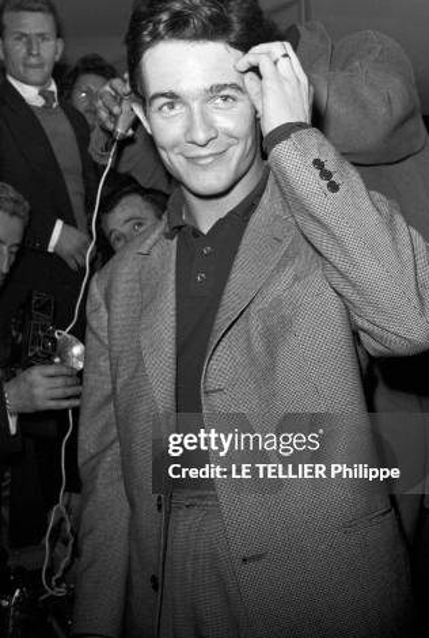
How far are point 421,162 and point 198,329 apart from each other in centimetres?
65

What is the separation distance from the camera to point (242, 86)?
4.42ft

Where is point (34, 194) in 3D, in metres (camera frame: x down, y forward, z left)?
(-0.46, 3.00, 0.66)

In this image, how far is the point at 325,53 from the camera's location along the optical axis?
1.66 metres

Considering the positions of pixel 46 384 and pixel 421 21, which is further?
pixel 421 21

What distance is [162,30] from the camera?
1.36m

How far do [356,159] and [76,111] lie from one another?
5.90ft

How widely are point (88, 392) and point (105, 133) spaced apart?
3.61ft

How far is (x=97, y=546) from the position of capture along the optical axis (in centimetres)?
149

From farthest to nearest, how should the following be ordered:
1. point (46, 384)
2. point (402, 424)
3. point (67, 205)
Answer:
point (67, 205) > point (46, 384) > point (402, 424)

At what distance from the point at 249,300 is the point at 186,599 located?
0.50 metres

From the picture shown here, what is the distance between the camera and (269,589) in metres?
1.23

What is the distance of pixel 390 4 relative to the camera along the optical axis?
145 inches

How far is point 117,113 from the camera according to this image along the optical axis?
2187mm

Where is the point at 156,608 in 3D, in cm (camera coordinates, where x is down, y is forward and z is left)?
(49, 137, 10)

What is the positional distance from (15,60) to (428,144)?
75.0 inches

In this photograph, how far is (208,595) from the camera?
1306 millimetres

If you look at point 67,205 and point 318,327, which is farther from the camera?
point 67,205

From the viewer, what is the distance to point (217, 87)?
134 centimetres

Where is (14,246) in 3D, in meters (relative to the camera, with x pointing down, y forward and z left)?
(-0.26, 2.95, 0.72)

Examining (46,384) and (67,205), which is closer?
(46,384)

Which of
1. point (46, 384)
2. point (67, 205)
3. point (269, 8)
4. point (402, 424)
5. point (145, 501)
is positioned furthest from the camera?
point (269, 8)

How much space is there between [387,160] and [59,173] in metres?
1.66
